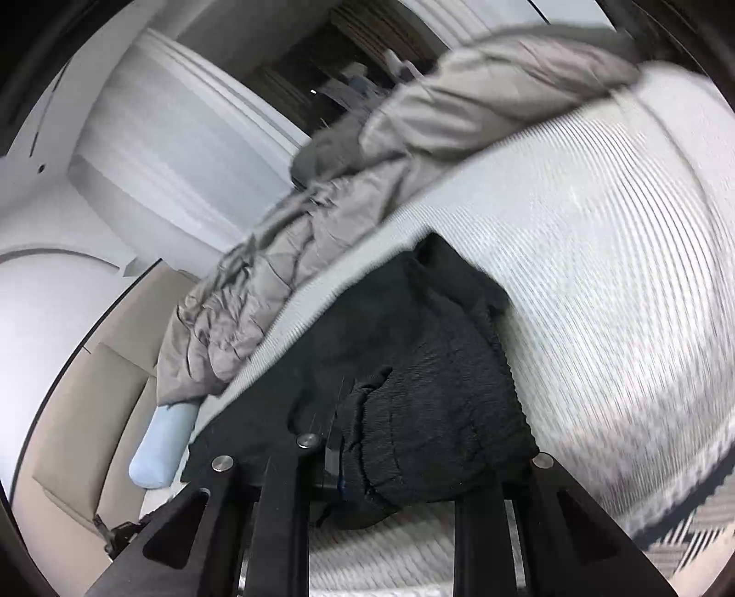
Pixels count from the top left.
Query: Need to know how much deeper point 178,338 is than point 372,122. I need it in centimetres. Tell me briefly.
Result: 41.8 centimetres more distance.
Query: What is the depth value of the mattress cover at pixel 597,257 (centimetres)? Tell me briefly.
Result: Somewhere near 17.9 centimetres.
Query: Would you say point 343,233 sits under 30 centimetres away from the camera? Reply YES or NO.
Result: NO
Query: Depth-wise, point 520,220 or point 174,142: which comes first? Answer in a sentence.
Result: Point 520,220 is closer to the camera.
Query: Estimate depth: point 558,180. I need it in centimetres. Tell me briefly.
Result: Looks like 25.1 centimetres.
Query: Can you tell how far point 253,361 is from the camera (centimetres)? Answer in a sentence.
Result: I'd estimate 73.2 centimetres.
Query: What's the spatial distance between the mattress cover at pixel 597,257 and point 253,361 (centimetres)? Tell me briefly.
Result: Just about 78.2 centimetres.
Query: Tell me the distance between point 343,233 and point 520,220. I need it in centimetres. Tell me briefly.
Result: Just about 50.8 centimetres.
